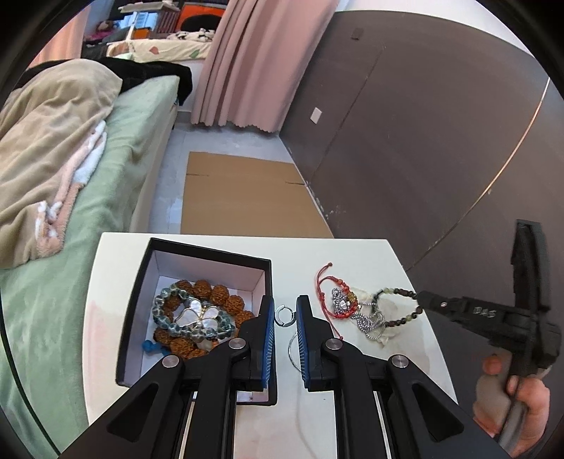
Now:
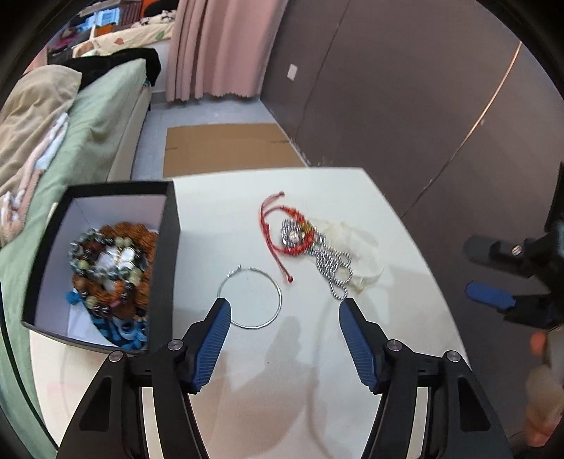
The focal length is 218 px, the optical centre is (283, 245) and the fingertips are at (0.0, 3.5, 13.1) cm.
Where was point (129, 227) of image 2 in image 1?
[213, 288]
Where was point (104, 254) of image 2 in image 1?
[188, 310]
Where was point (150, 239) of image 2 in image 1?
[238, 303]
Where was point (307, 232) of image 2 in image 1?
[352, 302]
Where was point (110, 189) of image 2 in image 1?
[198, 252]
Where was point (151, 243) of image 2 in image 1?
[239, 307]
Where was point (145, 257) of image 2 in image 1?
[231, 318]
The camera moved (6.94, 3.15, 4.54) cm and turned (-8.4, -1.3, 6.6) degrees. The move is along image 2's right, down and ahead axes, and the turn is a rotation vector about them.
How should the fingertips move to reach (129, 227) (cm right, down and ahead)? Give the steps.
In image 1: (213, 288)
Lens distortion: too large to triangulate
Depth by eye: about 14.6 cm
Right of the camera: about -12.7 cm
Down from the camera: about -1.5 cm
From the fingertips = (right, down, depth) - fingertips = (-12.7, -1.5, 14.6) - (0.0, 3.5, 13.1) = (-12.7, -5.0, 1.5) cm
Is that point where the fingertips would close? no
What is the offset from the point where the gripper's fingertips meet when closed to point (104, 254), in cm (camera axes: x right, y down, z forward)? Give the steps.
In image 1: (188, 310)
Lens distortion: too large to triangulate
Depth by eye: about 12.8 cm
Right of the camera: about -14.2 cm
Down from the camera: about 0.7 cm
From the fingertips = (right, down, depth) - fingertips = (-14.2, 0.7, 12.8) - (0.0, 3.5, 13.1) = (-14.2, -2.8, -0.3) cm
Is that point where the fingertips would close? no
